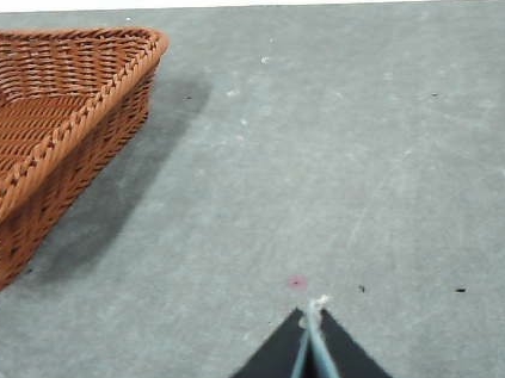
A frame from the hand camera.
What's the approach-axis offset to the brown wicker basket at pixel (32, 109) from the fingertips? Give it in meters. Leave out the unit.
0.362

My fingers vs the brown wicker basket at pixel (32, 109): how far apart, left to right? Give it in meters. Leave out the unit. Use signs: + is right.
-0.248

